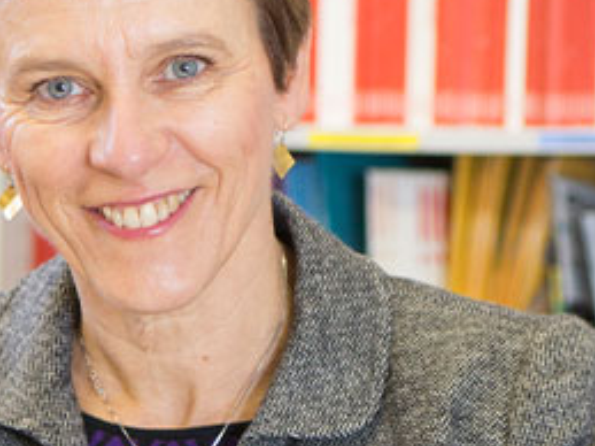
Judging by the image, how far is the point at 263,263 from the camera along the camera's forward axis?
1.39m

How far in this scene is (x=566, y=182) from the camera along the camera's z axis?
2094mm

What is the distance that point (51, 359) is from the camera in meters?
1.39

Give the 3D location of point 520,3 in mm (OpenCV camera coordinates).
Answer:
(260, -257, 2027)

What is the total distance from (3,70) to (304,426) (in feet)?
1.17

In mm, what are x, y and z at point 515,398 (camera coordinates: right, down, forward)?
(161, 130, 1301)

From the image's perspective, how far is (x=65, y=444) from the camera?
134cm

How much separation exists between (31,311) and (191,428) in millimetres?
178

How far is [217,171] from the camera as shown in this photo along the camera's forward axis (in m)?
1.31

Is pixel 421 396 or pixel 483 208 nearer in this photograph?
pixel 421 396

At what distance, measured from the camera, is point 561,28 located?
201cm

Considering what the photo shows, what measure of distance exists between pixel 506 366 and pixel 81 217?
34 centimetres

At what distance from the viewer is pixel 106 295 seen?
4.38ft

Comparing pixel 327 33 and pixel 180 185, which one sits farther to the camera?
pixel 327 33

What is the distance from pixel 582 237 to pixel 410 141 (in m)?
0.25

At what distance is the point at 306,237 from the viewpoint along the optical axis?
1.42 meters

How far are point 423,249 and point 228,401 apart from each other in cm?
77

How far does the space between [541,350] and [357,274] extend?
16 cm

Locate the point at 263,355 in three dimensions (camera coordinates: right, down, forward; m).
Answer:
(-0.03, 0.11, 1.40)

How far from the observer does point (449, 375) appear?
1325 mm

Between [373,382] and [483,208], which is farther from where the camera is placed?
[483,208]
